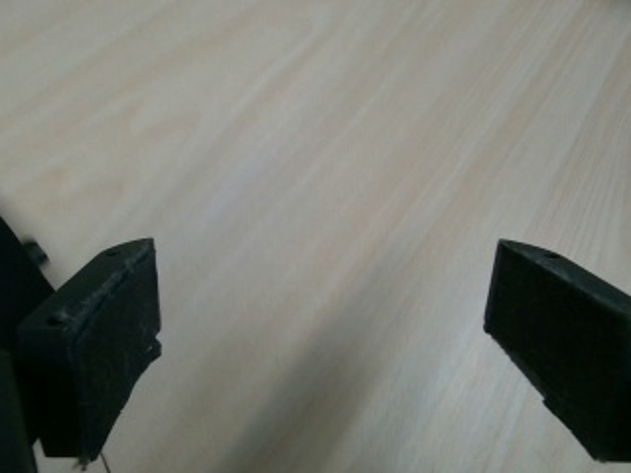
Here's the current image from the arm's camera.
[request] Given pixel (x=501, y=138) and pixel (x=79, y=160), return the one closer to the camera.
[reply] pixel (x=79, y=160)
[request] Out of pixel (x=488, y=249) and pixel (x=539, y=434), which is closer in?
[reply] pixel (x=539, y=434)
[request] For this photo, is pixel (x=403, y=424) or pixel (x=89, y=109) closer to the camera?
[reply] pixel (x=403, y=424)
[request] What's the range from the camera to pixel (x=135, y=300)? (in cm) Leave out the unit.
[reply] 7.7
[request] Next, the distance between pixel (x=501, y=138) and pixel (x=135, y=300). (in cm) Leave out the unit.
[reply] 16.6
